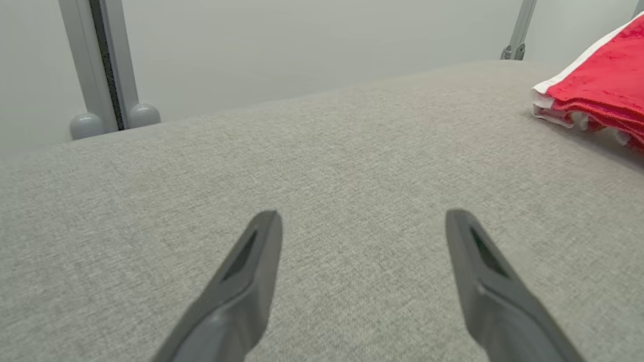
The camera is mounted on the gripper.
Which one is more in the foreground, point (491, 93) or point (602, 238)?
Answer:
point (602, 238)
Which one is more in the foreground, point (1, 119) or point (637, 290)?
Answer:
point (637, 290)
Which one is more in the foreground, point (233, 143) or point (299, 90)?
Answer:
point (233, 143)
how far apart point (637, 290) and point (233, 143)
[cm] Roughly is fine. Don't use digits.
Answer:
twenty-three centimetres
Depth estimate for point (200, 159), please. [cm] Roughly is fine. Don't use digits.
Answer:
twenty-five centimetres
